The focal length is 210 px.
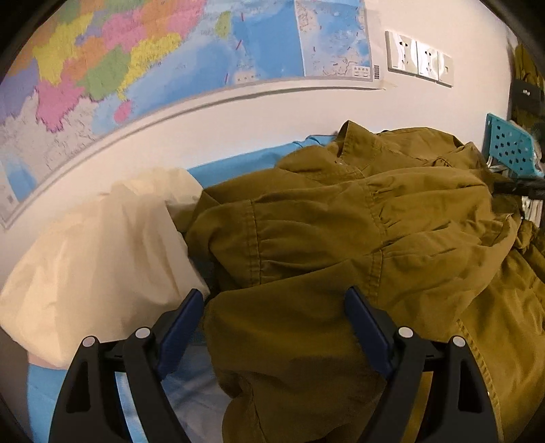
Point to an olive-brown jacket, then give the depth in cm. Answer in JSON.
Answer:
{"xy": [341, 239], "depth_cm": 14.8}

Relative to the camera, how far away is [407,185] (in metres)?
0.164

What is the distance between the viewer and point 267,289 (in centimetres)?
13.1

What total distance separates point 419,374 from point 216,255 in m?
0.139

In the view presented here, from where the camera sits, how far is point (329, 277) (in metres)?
0.130

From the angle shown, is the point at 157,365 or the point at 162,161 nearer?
the point at 157,365

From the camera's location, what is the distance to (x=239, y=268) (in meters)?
0.142

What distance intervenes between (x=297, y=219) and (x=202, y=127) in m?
0.191

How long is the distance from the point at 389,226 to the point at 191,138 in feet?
0.836

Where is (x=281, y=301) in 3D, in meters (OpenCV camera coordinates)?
(0.005, 0.043, 0.129)

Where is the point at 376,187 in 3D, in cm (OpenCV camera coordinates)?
(9.0, -4.1, 16.4)

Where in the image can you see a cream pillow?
[102, 245]

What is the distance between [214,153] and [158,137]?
8.4 cm

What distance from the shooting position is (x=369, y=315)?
0.294 feet

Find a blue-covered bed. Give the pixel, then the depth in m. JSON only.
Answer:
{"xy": [235, 167], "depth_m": 0.274}

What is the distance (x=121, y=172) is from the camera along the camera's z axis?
0.235 m

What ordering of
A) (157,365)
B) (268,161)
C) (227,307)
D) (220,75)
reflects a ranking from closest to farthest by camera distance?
(157,365) → (227,307) → (220,75) → (268,161)

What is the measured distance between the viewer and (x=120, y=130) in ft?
0.650

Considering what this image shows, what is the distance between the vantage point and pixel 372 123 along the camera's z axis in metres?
0.301

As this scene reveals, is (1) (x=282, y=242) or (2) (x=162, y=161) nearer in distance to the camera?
(1) (x=282, y=242)
